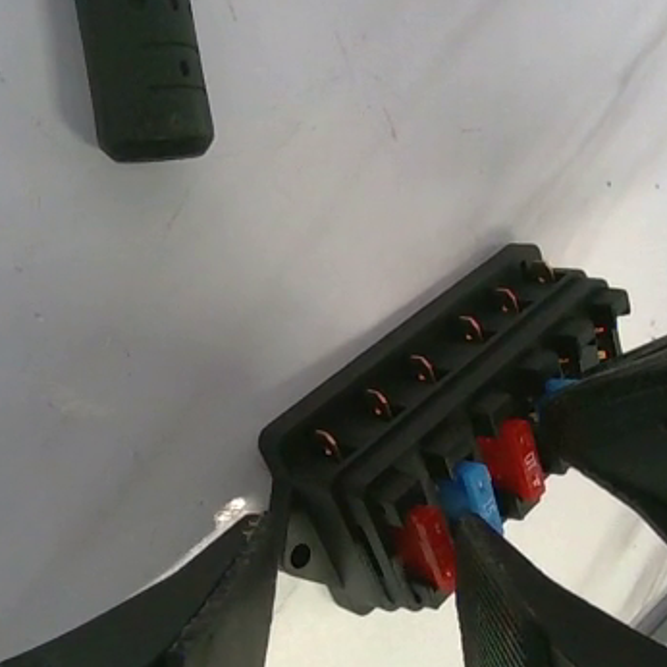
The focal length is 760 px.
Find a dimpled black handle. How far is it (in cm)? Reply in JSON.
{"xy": [143, 62], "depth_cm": 11.7}
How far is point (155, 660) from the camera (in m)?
0.076
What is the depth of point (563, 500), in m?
0.242
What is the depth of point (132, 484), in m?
0.142
